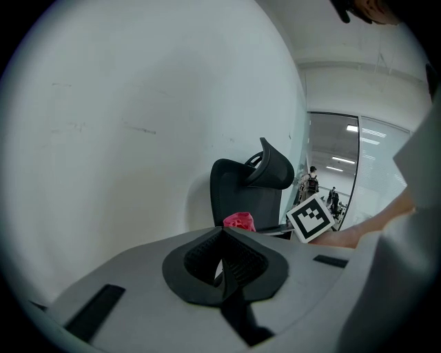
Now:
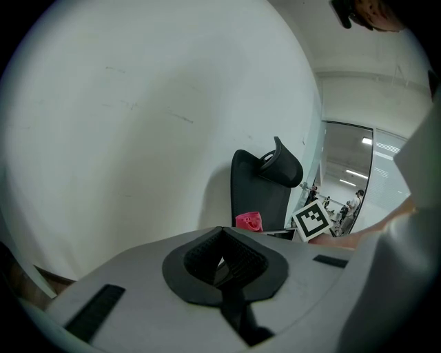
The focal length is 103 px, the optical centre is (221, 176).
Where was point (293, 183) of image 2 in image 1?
[285, 184]
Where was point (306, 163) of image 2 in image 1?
[295, 158]
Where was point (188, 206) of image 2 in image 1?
[169, 229]
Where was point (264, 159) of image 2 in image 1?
[251, 162]
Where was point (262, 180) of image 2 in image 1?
[250, 188]
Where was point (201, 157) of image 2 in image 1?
[174, 173]
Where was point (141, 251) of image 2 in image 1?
on the gripper
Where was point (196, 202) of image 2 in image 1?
[177, 223]
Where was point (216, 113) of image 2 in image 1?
[187, 116]
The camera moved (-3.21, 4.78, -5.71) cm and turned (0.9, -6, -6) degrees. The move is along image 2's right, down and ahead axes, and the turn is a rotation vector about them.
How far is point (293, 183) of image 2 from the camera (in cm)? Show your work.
In image 1: (285, 184)
Lens distortion: too large to triangulate
Depth by eye: about 50.0 cm
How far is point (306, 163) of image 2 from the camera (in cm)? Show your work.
In image 1: (295, 158)
Lens distortion: too large to triangulate
Depth by eye: about 105.6 cm
